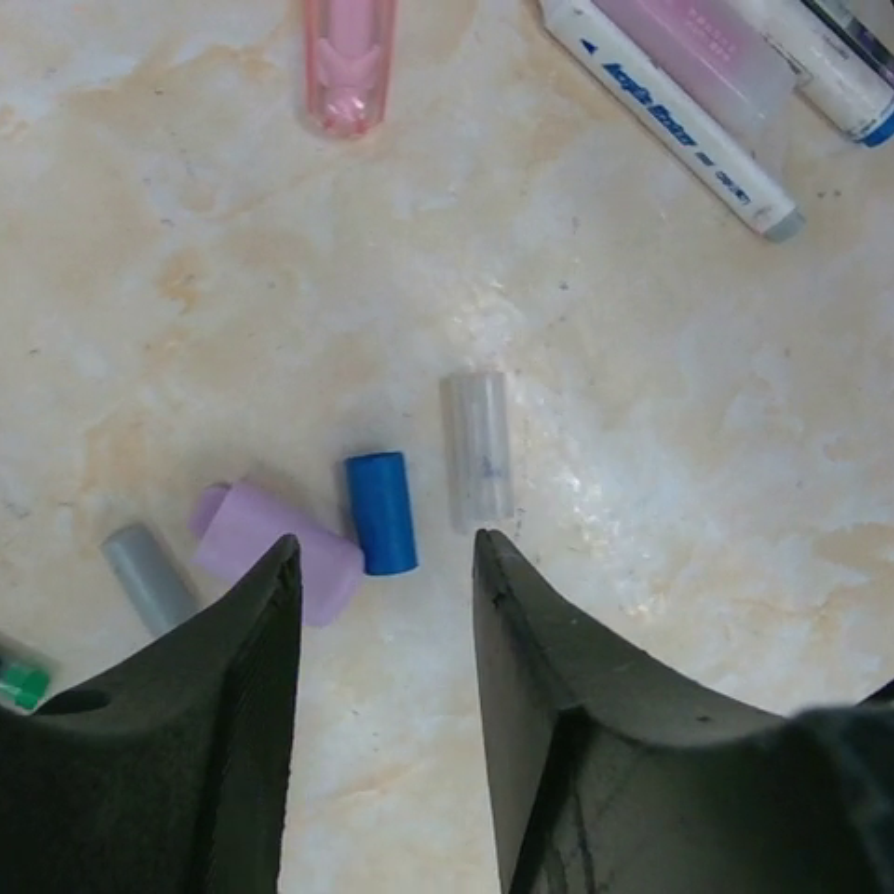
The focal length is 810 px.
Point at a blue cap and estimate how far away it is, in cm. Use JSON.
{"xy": [377, 474], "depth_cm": 20.6}
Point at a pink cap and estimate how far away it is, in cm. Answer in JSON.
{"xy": [239, 522], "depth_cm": 19.7}
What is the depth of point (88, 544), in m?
0.209
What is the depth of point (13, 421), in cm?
20.5
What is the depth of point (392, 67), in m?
0.217
